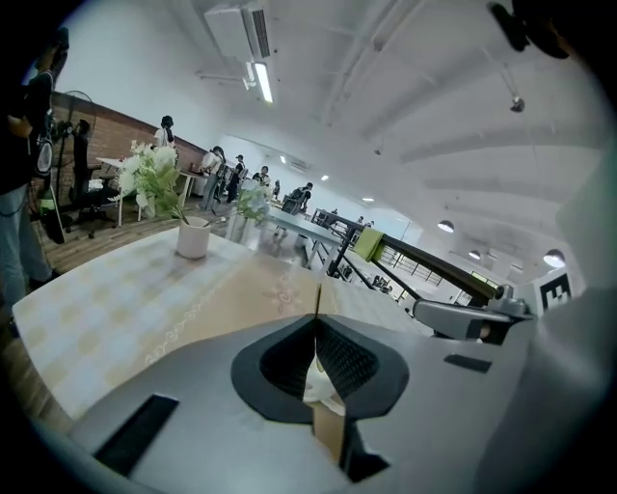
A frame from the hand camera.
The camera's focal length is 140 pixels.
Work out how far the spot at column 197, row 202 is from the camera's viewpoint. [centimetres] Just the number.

233.2

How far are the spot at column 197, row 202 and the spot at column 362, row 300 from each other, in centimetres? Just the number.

317.0

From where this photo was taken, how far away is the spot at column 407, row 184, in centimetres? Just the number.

286.3

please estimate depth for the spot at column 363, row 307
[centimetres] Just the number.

32.6

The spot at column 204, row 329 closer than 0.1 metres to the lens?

Nope

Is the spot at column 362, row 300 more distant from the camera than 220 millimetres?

Yep

